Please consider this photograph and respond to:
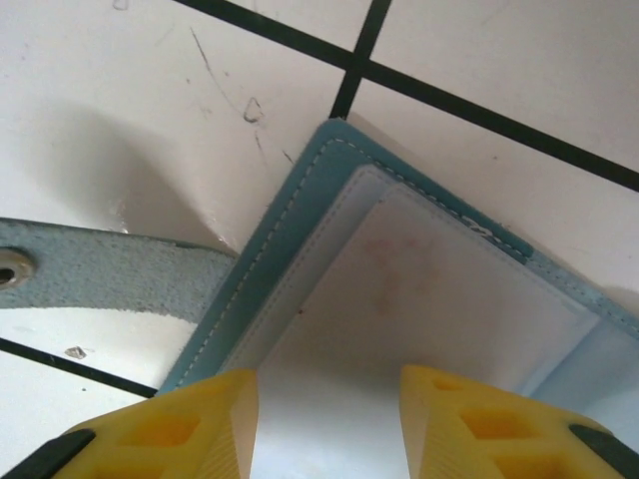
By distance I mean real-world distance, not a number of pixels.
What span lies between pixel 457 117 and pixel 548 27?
0.083 ft

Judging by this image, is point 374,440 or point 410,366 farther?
point 374,440

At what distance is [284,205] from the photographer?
0.308 ft

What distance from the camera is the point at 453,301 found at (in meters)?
0.10

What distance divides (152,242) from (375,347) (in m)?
0.06

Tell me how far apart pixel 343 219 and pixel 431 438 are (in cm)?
4.8

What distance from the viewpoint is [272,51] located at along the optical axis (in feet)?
0.28

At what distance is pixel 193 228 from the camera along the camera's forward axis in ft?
0.32

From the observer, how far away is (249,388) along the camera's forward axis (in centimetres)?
8.6

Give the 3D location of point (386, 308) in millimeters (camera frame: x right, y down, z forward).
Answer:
(17, 16, 97)

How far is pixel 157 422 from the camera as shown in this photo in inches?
2.78

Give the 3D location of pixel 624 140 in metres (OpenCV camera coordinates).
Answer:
(0.070, -0.024, 0.089)

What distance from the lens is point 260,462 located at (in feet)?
0.37

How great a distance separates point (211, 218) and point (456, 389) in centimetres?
6.6

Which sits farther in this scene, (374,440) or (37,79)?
(374,440)

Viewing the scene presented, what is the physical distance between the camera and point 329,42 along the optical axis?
0.277 feet
